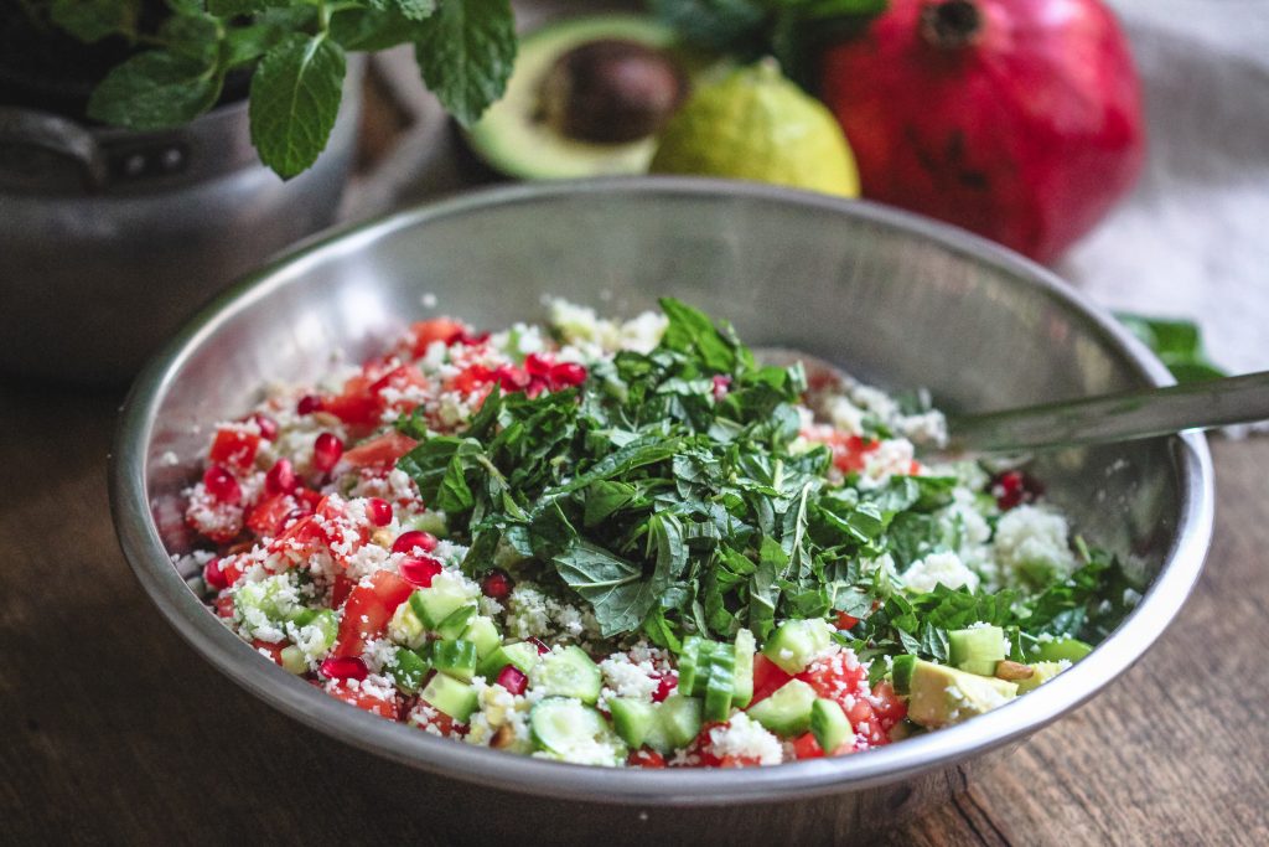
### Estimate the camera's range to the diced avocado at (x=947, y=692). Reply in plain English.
It's 16.7 in away.

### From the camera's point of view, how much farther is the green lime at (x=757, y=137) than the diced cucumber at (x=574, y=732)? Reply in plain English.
Estimated 8.5 in.

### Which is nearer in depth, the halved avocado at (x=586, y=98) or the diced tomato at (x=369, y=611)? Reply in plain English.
I'd say the diced tomato.

